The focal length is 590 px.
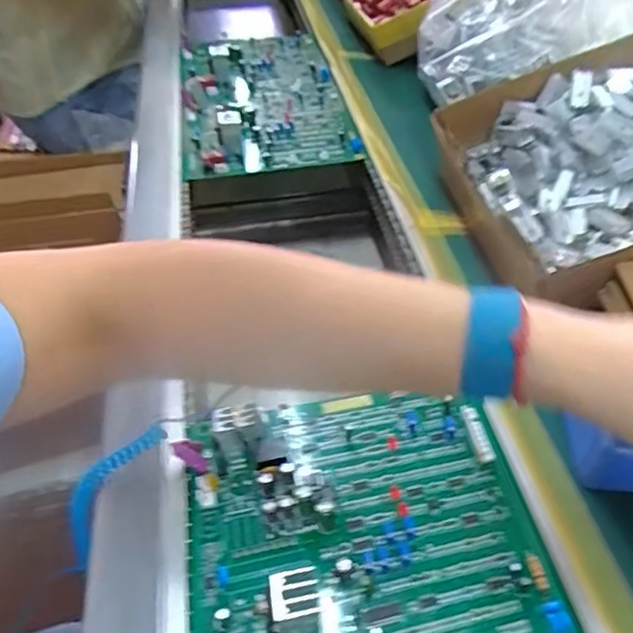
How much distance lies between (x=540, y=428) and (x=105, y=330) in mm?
234

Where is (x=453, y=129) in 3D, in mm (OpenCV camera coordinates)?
(129, -176, 537)

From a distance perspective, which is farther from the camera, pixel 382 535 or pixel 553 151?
pixel 553 151

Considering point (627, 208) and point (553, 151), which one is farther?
point (553, 151)

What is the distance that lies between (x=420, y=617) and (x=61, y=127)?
1.16 metres

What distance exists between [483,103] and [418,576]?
412mm

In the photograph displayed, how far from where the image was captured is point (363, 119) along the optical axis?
65.5 cm

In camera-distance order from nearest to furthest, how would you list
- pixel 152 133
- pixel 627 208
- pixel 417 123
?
pixel 627 208
pixel 417 123
pixel 152 133

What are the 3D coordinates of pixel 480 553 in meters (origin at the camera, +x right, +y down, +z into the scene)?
(0.090, 0.130, 0.314)

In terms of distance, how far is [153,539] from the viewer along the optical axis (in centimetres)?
32.9

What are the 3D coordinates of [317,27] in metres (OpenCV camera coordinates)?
(0.004, -0.384, 0.777)

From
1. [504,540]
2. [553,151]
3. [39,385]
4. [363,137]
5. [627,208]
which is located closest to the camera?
[39,385]

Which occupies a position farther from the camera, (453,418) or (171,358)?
(453,418)

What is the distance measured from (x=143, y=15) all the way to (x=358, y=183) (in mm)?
742

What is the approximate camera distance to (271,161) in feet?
2.04

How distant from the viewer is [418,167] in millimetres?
797

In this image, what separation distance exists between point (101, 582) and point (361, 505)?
141mm

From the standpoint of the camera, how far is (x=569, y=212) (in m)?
0.45

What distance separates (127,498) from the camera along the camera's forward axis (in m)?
0.35

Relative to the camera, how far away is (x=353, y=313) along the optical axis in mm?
248

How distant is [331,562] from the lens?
0.32 metres

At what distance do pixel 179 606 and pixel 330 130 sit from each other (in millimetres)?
519

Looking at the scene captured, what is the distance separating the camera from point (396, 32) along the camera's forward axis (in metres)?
0.74
